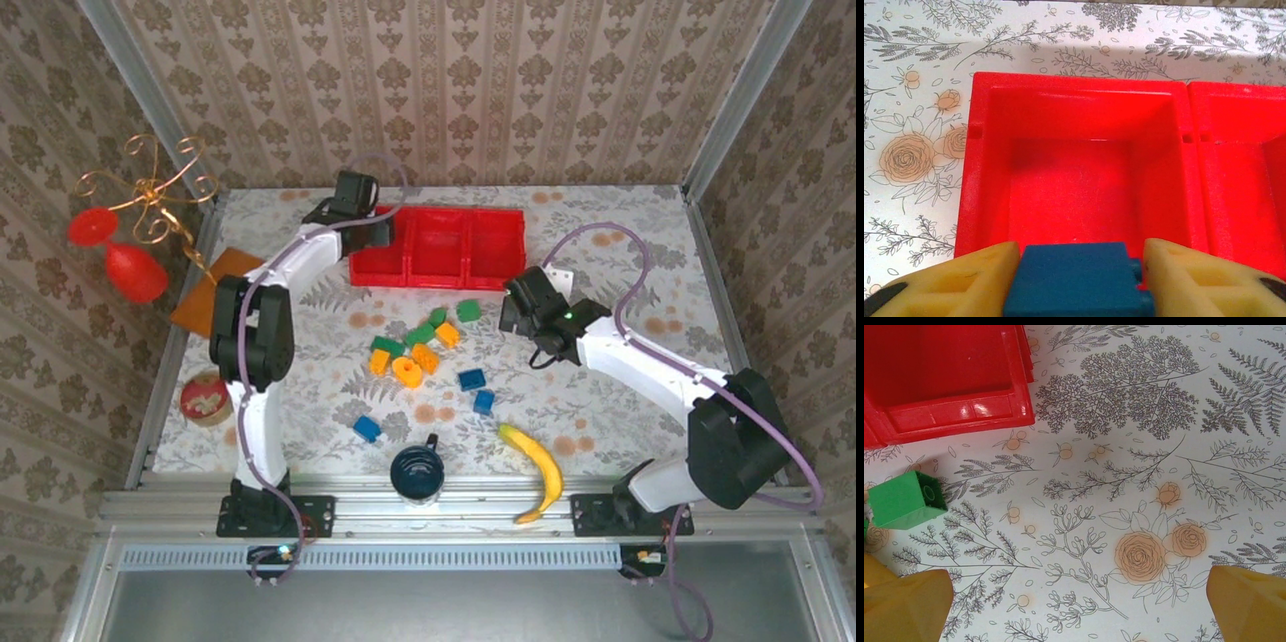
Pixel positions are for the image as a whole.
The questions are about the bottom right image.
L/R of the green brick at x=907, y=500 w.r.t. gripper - left
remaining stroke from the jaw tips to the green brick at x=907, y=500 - 0.10 m
